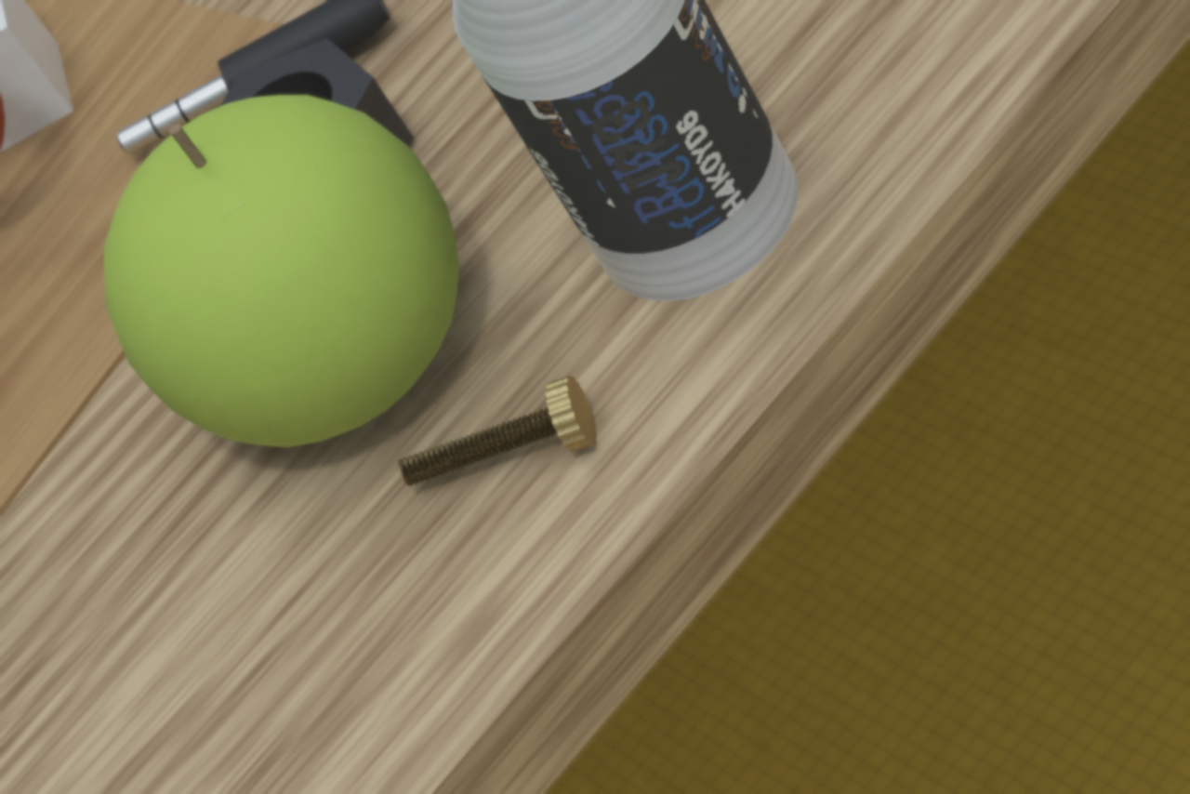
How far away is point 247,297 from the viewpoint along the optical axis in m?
0.528

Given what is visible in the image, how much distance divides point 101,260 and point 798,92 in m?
0.170

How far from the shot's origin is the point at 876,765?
1.381 metres

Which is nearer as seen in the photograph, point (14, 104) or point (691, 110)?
point (691, 110)

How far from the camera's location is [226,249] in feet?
1.736

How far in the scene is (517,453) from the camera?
21.71 inches

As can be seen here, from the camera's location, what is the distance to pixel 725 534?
1.770 feet

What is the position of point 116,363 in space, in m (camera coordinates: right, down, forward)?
(-0.106, -0.007, 0.619)

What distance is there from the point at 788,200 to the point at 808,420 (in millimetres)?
47

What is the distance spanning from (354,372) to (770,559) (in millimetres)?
965

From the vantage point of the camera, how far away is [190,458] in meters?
0.590

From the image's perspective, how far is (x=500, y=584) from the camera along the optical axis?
1.745ft

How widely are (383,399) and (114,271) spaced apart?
2.30 inches

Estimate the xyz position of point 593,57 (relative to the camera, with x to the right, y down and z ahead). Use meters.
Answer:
(0.000, -0.062, 0.510)

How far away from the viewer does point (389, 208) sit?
0.538m

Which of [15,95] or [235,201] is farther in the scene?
[15,95]

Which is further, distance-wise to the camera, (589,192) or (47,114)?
(47,114)
